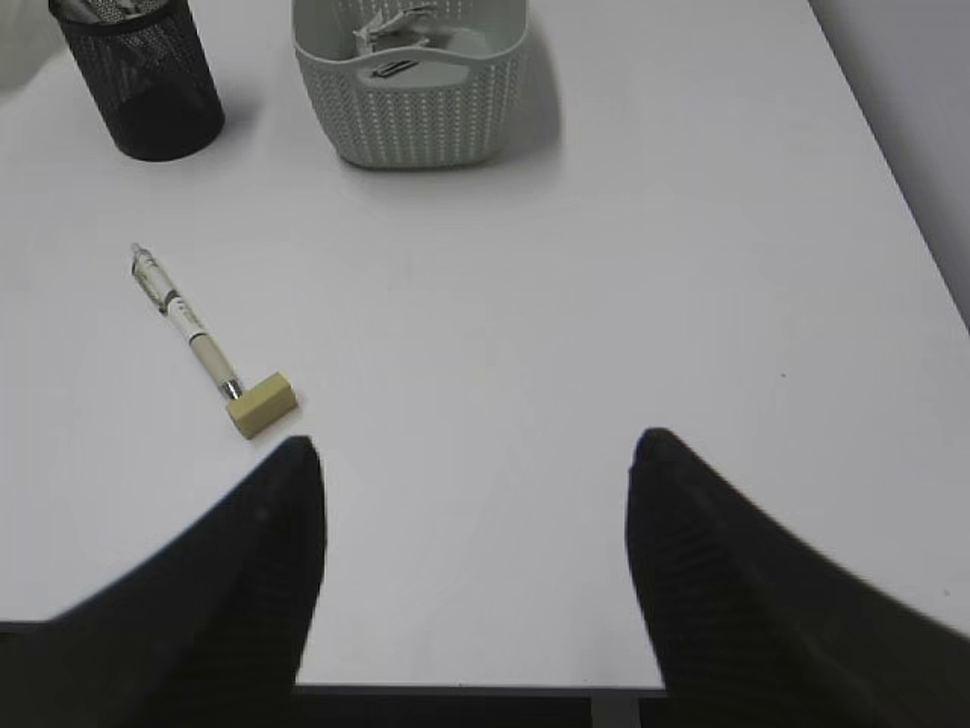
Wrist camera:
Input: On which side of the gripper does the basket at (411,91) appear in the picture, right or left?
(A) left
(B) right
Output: (A) left
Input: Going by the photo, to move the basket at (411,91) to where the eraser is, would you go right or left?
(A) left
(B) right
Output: (A) left
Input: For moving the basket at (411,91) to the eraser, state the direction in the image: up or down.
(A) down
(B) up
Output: (A) down
